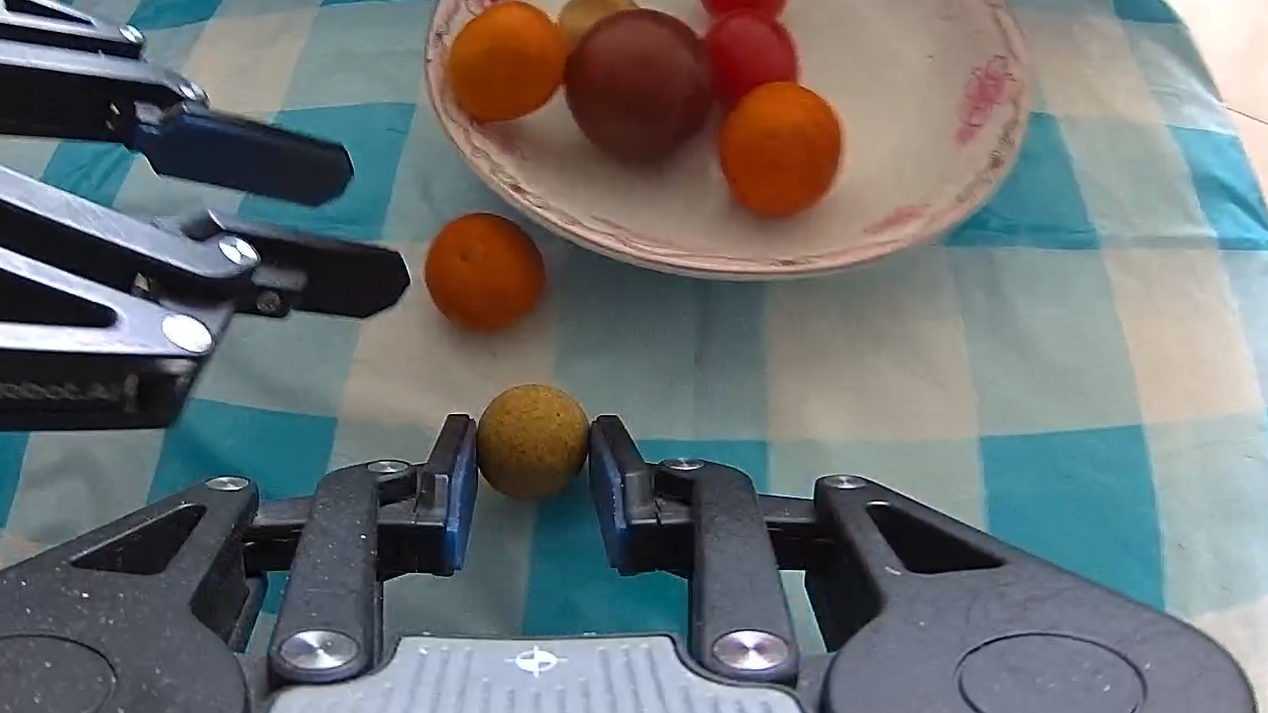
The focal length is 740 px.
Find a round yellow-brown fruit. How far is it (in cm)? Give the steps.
Pixel: (533, 455)
Edges: (533, 383), (533, 499)
Size in the image = 499 - 383 = 116 px
Real size ≈ 2.3 cm
Distance from the camera = focal length · real size / size in the image = 740 · 2.3 / 116 = 14.7 cm
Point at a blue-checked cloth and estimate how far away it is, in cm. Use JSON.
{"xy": [985, 351], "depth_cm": 17.0}
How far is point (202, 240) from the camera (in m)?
0.13
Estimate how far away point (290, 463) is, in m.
0.18
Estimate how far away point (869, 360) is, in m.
0.18
